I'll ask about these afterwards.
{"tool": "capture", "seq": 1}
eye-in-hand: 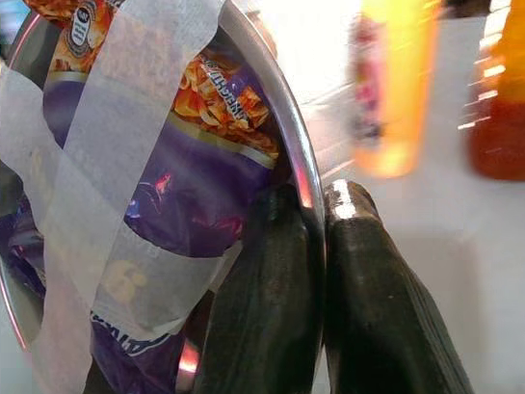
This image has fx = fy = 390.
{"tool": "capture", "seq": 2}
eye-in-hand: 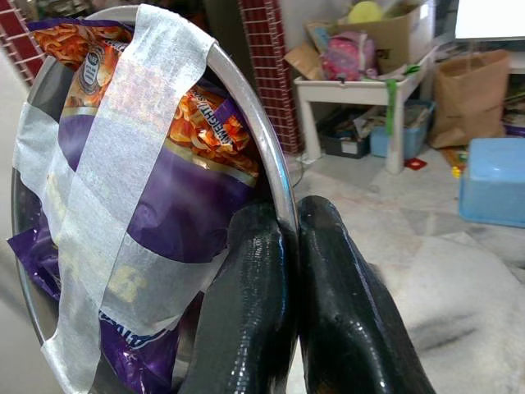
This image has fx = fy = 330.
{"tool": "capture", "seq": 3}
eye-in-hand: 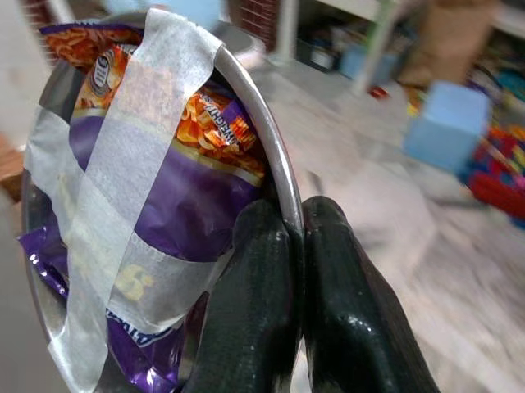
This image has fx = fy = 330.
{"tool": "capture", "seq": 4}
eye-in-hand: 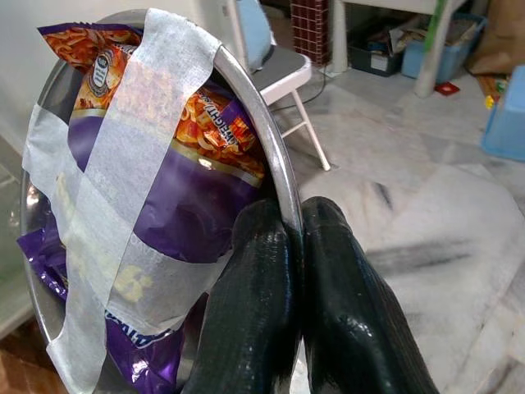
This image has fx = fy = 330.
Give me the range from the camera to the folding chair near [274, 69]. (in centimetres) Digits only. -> 81.4
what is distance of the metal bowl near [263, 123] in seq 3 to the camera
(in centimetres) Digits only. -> 9.1
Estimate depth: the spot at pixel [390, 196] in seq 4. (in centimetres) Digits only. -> 98.0
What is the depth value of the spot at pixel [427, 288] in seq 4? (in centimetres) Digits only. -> 80.8
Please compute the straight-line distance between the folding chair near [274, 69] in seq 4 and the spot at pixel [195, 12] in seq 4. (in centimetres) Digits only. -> 31.9
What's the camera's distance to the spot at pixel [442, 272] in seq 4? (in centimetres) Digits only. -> 82.7
